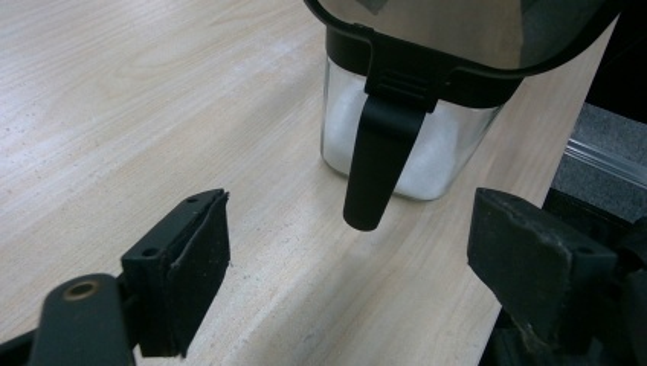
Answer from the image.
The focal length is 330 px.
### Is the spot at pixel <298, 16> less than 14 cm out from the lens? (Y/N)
N.

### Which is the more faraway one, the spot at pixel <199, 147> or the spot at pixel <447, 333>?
The spot at pixel <199, 147>.

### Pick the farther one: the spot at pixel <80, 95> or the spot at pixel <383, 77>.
The spot at pixel <80, 95>.

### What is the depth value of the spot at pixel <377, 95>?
9.7 cm.

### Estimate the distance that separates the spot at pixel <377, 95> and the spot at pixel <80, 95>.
20.0 cm.

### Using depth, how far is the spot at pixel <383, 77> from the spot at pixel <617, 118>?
137.5 cm.

